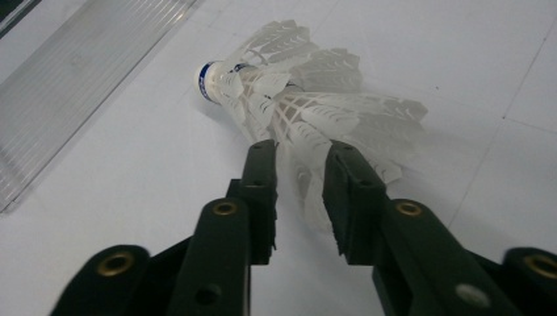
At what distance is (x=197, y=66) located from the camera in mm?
217

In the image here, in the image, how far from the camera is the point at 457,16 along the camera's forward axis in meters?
0.168

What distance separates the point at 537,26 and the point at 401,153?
0.109m

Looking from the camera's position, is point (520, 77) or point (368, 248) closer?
point (368, 248)

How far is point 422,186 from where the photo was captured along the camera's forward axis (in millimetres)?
133

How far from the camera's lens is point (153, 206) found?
172mm

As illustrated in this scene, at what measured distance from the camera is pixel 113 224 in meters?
0.175

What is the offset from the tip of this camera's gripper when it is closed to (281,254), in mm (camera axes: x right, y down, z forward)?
(-7, 40, 25)

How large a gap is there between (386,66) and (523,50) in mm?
67

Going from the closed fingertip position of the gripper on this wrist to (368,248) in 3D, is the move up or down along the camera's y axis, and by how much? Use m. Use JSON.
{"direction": "down", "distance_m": 0.018}

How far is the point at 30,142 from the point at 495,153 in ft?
1.062

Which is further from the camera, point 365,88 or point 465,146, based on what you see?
point 365,88

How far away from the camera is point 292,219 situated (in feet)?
0.472

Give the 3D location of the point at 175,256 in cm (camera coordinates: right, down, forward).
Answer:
(-2.4, 2.3, 6.6)

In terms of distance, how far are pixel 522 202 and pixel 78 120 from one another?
0.955ft

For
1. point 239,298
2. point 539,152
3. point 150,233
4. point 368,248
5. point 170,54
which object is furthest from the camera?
point 170,54

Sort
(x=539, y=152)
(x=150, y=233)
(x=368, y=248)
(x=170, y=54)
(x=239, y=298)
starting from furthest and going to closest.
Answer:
(x=170, y=54) → (x=150, y=233) → (x=539, y=152) → (x=368, y=248) → (x=239, y=298)

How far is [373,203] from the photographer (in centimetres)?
7.5

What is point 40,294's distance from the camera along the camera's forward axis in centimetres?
16.9

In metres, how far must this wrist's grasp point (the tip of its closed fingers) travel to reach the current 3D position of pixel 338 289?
0.055

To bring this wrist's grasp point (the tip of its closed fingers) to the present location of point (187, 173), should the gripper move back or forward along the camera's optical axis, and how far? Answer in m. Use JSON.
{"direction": "forward", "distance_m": 0.063}

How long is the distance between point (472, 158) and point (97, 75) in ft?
0.932

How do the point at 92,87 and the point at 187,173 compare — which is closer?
the point at 187,173

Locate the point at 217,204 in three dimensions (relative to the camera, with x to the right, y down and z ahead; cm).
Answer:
(-1.5, 1.2, 7.3)

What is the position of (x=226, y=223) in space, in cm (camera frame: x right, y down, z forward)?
(-1.2, 1.5, 6.6)

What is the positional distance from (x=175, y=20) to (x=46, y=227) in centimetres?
19.1

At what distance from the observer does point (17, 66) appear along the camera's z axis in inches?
11.84
